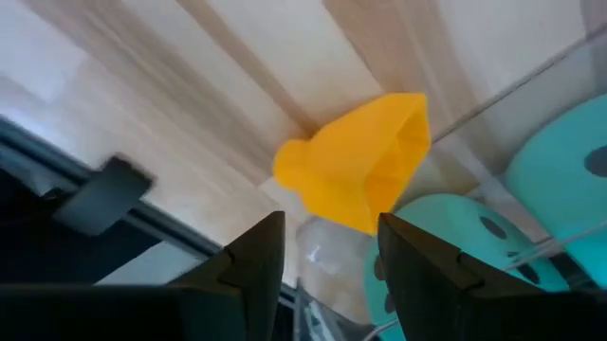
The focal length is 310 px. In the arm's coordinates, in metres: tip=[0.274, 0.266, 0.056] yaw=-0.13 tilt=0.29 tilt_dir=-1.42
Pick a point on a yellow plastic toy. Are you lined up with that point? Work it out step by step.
Yellow plastic toy: at (356, 166)
Going straight down, the gripper lands at: (318, 159)
Gap right in the picture ≈ 0.015 m
Gap up in the picture ≈ 0.004 m
Picture right, in the arm's axes = (cos(yaw), sin(yaw)) = (cos(-0.13), sin(-0.13)) = (0.992, -0.130)
Picture up, in the arm's axes = (-sin(yaw), cos(yaw)) = (0.130, 0.992)
Move = gap right × picture right + gap up × picture up = 0.015 × (0.992, -0.130) + 0.004 × (0.130, 0.992) = (0.015, 0.002) m
Target = tip + move = (0.274, 0.266) + (0.015, 0.002) = (0.289, 0.268) m
Length of the move = √(0.015² + 0.002²) = 0.015 m
Lined up (within 0.02 m)? 0.015 < 0.02, so yes
